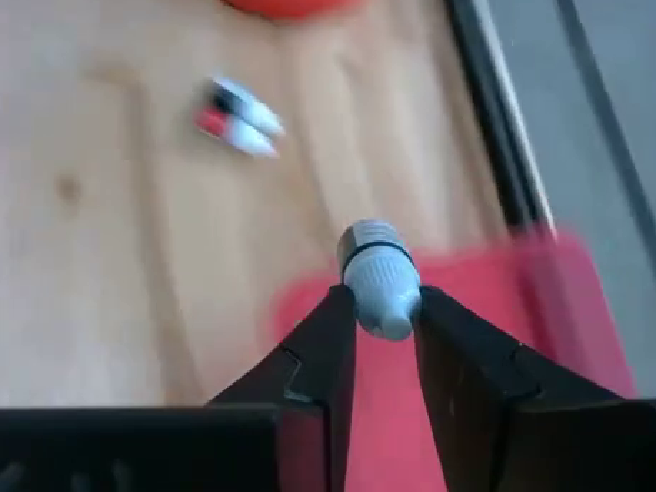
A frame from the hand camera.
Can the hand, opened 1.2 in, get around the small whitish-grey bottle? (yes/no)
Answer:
Yes
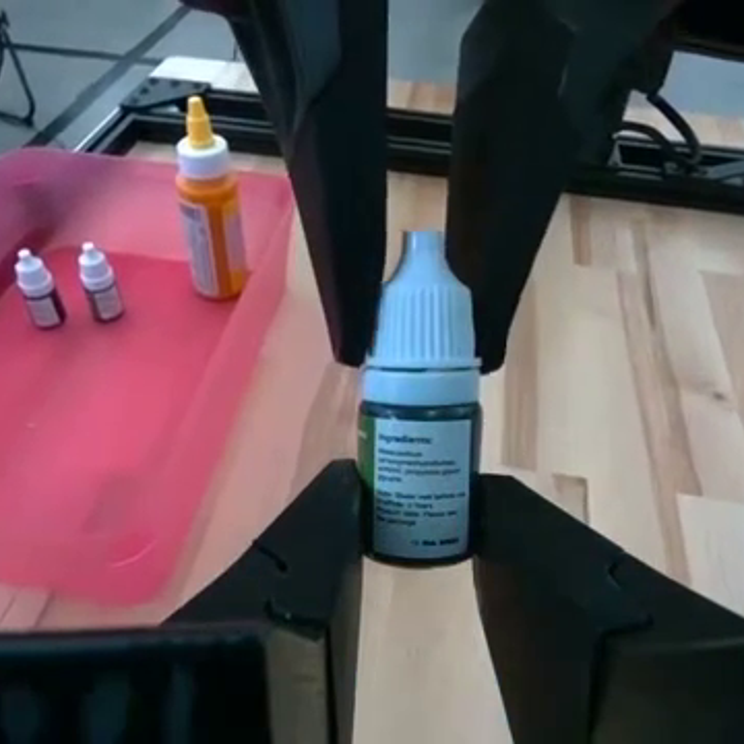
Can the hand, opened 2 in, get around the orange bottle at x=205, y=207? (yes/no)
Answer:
Yes
